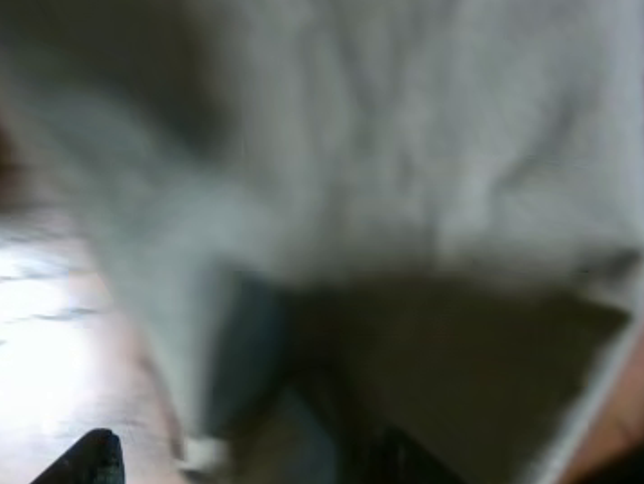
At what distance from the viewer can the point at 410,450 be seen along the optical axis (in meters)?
0.09

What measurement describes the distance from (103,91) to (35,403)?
0.244ft

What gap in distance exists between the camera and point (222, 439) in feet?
0.55

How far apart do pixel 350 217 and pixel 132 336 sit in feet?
0.21

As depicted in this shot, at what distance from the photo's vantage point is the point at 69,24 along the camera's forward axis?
0.10 m

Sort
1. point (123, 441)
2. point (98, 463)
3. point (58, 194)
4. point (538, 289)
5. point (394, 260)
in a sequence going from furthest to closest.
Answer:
point (538, 289) > point (394, 260) > point (123, 441) > point (58, 194) > point (98, 463)

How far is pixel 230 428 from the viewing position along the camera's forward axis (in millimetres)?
166

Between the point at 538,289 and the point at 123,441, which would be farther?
the point at 538,289

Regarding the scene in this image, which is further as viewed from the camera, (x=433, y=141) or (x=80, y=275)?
(x=433, y=141)

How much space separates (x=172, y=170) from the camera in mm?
124

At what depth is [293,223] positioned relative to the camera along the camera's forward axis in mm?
151

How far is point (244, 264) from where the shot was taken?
14.7cm

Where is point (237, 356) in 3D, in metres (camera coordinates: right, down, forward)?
(-0.023, 0.031, 0.158)

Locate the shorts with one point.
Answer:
[386,139]

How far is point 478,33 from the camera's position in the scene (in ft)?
0.53

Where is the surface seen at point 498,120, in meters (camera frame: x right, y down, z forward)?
(0.050, -0.035, 0.177)

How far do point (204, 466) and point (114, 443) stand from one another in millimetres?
85

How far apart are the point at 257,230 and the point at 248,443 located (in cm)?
6.7
